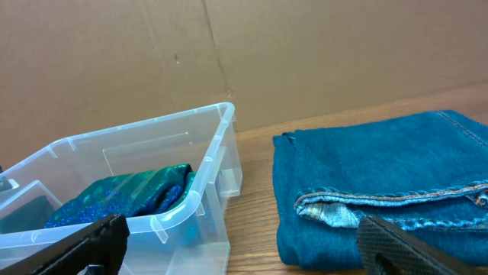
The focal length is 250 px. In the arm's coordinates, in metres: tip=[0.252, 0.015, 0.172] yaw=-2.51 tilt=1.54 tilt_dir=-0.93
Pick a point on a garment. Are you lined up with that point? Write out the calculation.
Garment: pixel (397, 169)
Going straight down, the gripper lands: below the picture
Error right in the picture ~ 0.158 m
Error up in the picture ~ 0.183 m
Picture right, in the arm's axes = (cos(yaw), sin(yaw)) = (cos(-2.51), sin(-2.51)) = (-0.807, -0.590)
Picture up, in the arm's axes = (-sin(yaw), cos(yaw)) = (0.590, -0.807)
Move = error right * picture right + error up * picture up = 0.158 * (-0.807, -0.590) + 0.183 * (0.590, -0.807) = (-0.020, -0.241) m
Target = tip + move = (0.252, 0.015) + (-0.020, -0.241) = (0.232, -0.226) m
Length of the move = sqrt((-0.020)**2 + (-0.241)**2) = 0.242 m
Lined up (within 0.02 m)? 0.242 >= 0.02, so no
